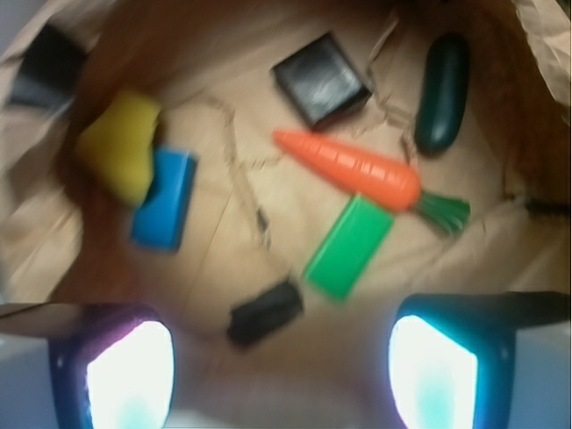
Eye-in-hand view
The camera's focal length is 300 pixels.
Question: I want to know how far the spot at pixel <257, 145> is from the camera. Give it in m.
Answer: 0.204 m.

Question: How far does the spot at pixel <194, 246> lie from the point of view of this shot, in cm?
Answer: 20.5 cm.

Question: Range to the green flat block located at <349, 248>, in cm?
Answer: 18.8 cm.

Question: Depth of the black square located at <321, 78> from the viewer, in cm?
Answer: 18.1 cm.

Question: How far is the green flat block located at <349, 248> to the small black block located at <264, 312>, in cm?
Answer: 7.1 cm.

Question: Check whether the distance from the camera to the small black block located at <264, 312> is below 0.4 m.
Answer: Yes.

